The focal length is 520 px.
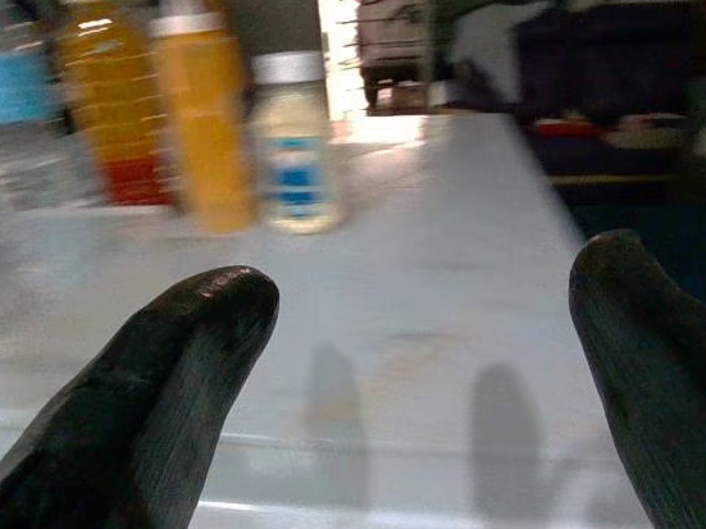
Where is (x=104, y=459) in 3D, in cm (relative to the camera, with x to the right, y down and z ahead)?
(-2.7, 2.1, 5.8)

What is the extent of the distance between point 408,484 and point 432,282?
0.484 feet

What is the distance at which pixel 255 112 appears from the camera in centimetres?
39.8

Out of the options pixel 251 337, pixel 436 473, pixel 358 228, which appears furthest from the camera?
pixel 358 228

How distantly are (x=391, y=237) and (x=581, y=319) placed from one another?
29.1 cm

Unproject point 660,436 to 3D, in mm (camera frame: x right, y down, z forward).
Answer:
(42, 23, 69)

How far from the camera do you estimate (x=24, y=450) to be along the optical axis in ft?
0.190

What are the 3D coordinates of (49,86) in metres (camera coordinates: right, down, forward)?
(-0.259, -0.152, 0.452)

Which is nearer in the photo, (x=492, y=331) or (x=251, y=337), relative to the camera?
(x=251, y=337)

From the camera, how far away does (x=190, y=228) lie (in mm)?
430

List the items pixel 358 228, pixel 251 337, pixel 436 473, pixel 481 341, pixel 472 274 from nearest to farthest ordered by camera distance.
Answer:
1. pixel 251 337
2. pixel 436 473
3. pixel 481 341
4. pixel 472 274
5. pixel 358 228

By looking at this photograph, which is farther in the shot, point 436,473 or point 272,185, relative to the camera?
point 272,185

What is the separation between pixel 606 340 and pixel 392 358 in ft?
0.554

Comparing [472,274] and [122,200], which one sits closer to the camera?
[472,274]

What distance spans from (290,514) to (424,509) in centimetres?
4.8

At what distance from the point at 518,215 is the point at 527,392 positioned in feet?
0.713

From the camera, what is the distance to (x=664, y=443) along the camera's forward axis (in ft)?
0.223

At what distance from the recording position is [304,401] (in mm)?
226

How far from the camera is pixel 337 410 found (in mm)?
220

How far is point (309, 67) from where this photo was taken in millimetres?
377

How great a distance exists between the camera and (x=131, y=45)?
1.334 feet

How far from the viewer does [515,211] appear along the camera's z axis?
0.416 m

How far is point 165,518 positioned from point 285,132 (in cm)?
34.8
